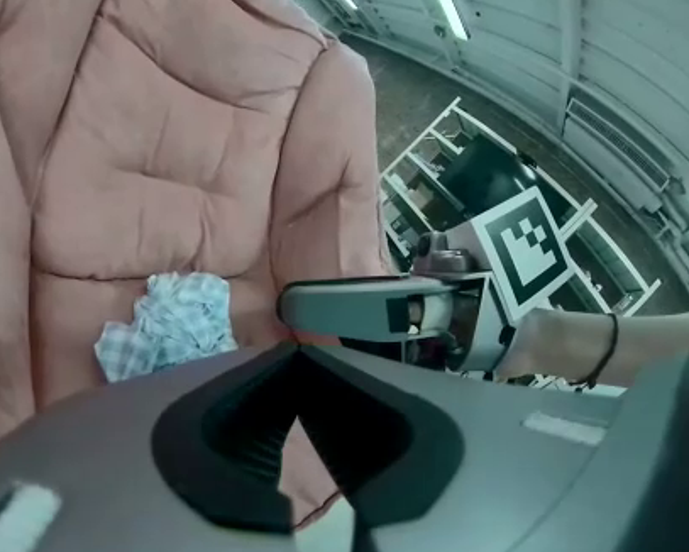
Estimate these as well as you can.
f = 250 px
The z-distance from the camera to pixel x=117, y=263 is 242mm.
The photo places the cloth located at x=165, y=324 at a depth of 229mm.
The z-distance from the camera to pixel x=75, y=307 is 181mm.
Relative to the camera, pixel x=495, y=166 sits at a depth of 2586mm.
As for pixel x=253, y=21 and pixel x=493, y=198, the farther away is pixel x=493, y=198.
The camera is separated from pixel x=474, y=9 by 1983mm.
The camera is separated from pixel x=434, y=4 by 2119mm.
